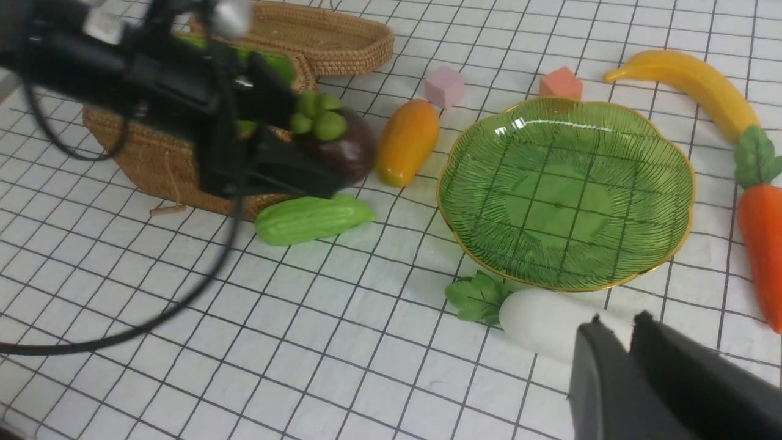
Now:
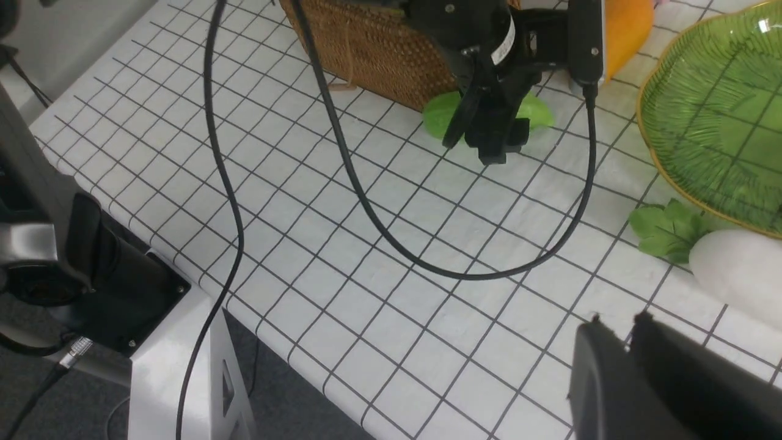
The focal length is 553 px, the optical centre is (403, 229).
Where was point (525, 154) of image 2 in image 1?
[355, 248]
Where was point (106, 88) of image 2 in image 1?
out of view
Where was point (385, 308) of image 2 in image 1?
[242, 422]
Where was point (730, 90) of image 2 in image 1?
[509, 173]
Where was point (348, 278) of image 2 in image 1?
[200, 399]
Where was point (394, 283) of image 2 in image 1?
[247, 394]
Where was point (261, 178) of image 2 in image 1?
[94, 311]
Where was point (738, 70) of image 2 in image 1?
[511, 157]
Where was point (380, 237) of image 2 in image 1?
[228, 351]
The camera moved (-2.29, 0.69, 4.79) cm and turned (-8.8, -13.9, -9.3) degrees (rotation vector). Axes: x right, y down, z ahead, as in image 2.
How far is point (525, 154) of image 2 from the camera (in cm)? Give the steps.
Same point in image 1: (355, 248)
Lens distortion: small
With the camera's turn undone = (355, 248) rotated by (8.8, 13.9, 9.3) degrees = (494, 165)
Shift in x = 494 - 525 = -31 px
Pixels from centre = 494 - 403 = 91 px
Depth = (focal length · move right - pixels from centre · move ahead) / shift = (553 · (-2.29) - 91 · 4.79) / (-31) = (-1266.37 - 435.89) / (-31) = -1702.26 / (-31) = 54.9 cm
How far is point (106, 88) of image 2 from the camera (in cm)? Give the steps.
Same point in image 1: out of view, so can't triangulate
Depth by eye ≈ 81.2 cm
